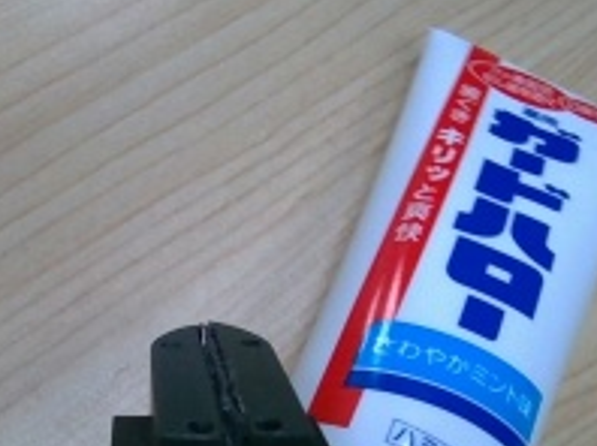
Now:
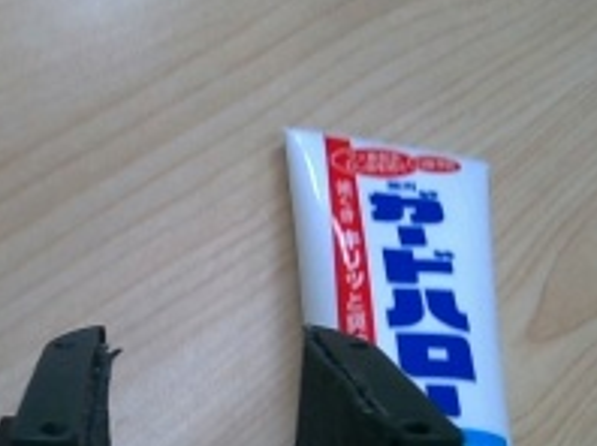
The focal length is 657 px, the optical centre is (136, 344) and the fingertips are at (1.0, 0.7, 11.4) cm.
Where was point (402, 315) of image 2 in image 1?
[475, 222]
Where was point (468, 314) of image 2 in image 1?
[557, 256]
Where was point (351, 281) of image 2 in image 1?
[431, 173]
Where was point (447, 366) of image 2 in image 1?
[506, 289]
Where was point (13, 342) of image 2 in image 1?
out of view
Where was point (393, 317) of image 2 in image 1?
[463, 221]
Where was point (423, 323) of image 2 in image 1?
[497, 240]
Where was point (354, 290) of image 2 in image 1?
[430, 182]
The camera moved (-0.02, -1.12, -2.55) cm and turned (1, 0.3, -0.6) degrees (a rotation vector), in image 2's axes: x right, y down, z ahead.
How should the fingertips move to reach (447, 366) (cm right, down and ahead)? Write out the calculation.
Same point in image 1: (506, 289)
Lens distortion: small
With the camera's turn undone = (506, 289) rotated by (-1, -0.3, 0.6) degrees = (502, 305)
Shift in y = 305 - 366 = -61 px
Pixels from centre = 305 - 344 = -39 px
Depth = (focal length * move down - pixels from centre * move ahead) / shift = (657 * (-1.12) - (-39) * (-2.55)) / (-61) = (-735.84 - 99.45) / (-61) = -835.29 / (-61) = 13.7 cm
Right of the camera = (x - centre x) * depth / focal length = (447 - 136) * 13.7 / 657 = 6.5 cm
Down from the camera = (y - centre y) * depth / focal length = (366 - 344) * 13.7 / 657 = 0.5 cm
From the fingertips = (right, down, depth) - fingertips = (6.5, 0.5, 13.7) - (1.0, 0.7, 11.4) = (5.5, -0.2, 2.3) cm
If I closed now, would that point be between the fingertips? no
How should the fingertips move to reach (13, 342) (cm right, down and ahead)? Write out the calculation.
Same point in image 1: out of view, so can't triangulate
Depth by eye: about 17.0 cm
Right of the camera = (x - centre x) * depth / focal length = (13 - 136) * 17.0 / 657 = -3.2 cm
Down from the camera = (y - centre y) * depth / focal length = (342 - 344) * 17.0 / 657 = -0.1 cm
From the fingertips = (right, down, depth) - fingertips = (-3.2, -0.1, 17.0) - (1.0, 0.7, 11.4) = (-4.2, -0.8, 5.6) cm
If I closed now, would that point be between the fingertips? no
